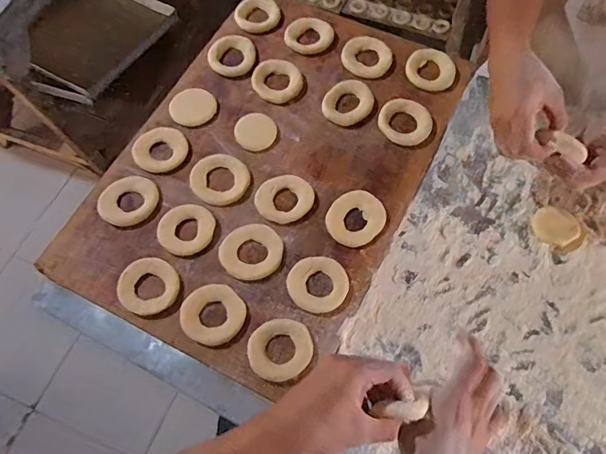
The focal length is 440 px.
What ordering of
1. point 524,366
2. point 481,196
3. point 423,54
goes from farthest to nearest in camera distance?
point 423,54, point 481,196, point 524,366

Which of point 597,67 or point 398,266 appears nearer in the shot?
point 398,266

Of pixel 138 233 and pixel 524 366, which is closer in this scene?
pixel 524 366

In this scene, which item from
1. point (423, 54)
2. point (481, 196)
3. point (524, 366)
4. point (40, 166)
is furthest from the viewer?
point (40, 166)

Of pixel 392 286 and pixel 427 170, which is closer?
pixel 392 286

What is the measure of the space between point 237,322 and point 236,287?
4.7 centimetres

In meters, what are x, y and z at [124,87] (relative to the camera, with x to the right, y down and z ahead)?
(-0.728, -0.573, 1.885)

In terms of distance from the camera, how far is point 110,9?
1.67 metres

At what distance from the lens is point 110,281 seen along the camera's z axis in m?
0.63

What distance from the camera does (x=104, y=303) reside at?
2.025 ft

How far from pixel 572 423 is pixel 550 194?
1.015 ft

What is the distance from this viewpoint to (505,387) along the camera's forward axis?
527 millimetres

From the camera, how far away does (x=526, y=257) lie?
586 millimetres

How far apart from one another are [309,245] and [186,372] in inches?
8.97

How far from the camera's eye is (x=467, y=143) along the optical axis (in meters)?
0.67

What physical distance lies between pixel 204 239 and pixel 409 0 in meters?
1.57

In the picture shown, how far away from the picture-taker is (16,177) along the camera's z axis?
1.95 m

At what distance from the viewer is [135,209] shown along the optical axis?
67.6 cm

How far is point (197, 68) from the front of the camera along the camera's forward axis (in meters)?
0.77

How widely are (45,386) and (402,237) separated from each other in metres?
1.44

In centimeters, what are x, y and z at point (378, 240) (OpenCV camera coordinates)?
(10.7, 1.9, 61.7)

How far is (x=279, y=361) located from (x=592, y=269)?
43.6 cm

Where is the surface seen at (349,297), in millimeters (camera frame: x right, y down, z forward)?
(63, 94, 586)
